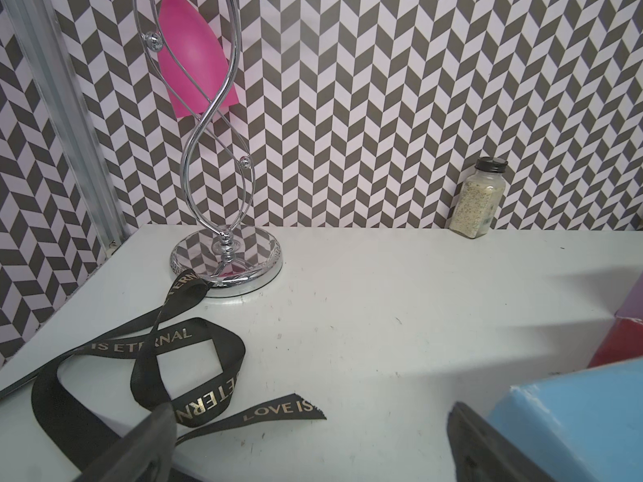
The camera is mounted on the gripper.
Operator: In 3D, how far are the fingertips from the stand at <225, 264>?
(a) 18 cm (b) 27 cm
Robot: (b)
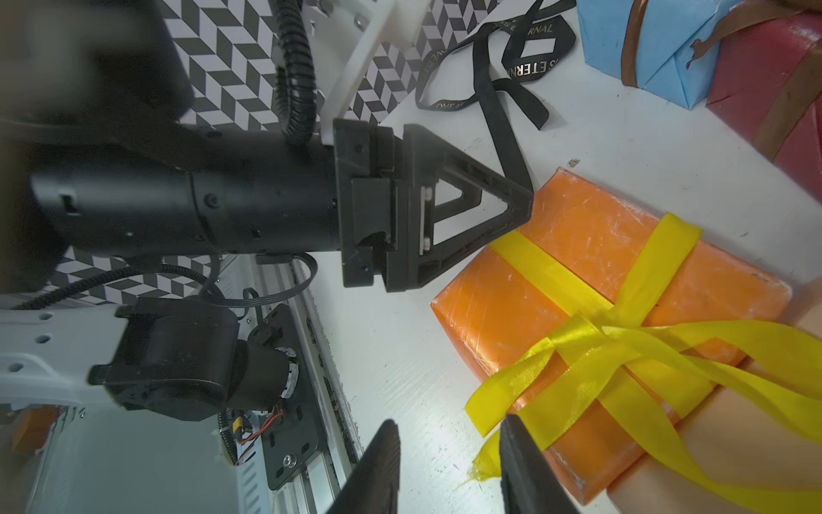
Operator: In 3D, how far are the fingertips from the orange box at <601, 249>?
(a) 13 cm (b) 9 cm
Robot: (a)
